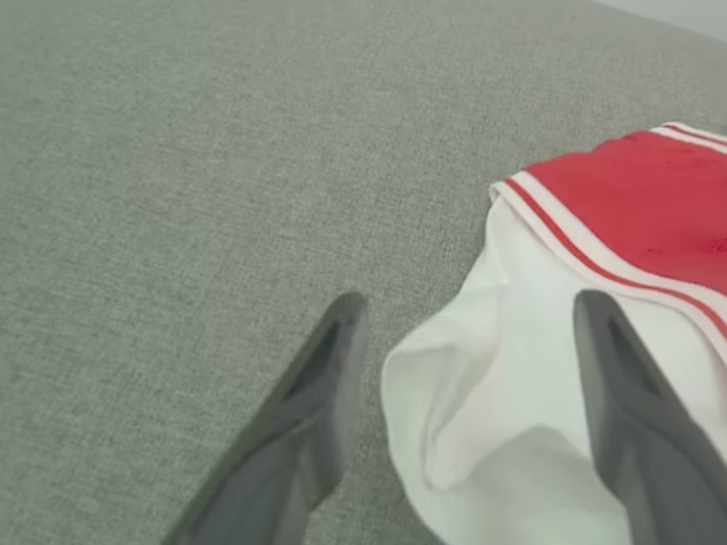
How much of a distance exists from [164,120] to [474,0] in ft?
0.663

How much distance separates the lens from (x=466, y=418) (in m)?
0.161

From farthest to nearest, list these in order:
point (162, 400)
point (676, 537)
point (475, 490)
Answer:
point (162, 400) → point (475, 490) → point (676, 537)

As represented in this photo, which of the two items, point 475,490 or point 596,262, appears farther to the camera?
point 596,262

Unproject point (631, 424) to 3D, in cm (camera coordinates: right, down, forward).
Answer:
(3.6, 2.0, 7.7)

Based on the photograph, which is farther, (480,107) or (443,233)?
(480,107)

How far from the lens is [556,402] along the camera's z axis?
158mm

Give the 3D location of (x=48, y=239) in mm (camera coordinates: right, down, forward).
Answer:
(-96, -10, 205)

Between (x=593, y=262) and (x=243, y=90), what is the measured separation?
0.515 ft

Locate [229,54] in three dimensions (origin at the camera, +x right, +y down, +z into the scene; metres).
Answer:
(-0.056, -0.094, 0.280)

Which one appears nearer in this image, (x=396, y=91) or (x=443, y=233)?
(x=443, y=233)

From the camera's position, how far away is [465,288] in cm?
19.5

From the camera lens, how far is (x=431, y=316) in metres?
0.190

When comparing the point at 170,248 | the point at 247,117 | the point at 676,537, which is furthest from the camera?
the point at 247,117

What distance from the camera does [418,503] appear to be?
0.500 ft

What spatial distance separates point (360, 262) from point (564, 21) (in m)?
0.239

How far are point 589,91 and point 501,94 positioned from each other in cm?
4.8

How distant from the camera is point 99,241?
20.5cm

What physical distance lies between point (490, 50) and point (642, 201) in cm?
13.8

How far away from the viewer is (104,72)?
0.872ft

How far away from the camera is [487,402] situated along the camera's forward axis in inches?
6.39

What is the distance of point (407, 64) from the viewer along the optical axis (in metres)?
0.285

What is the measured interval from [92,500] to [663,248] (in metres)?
0.178
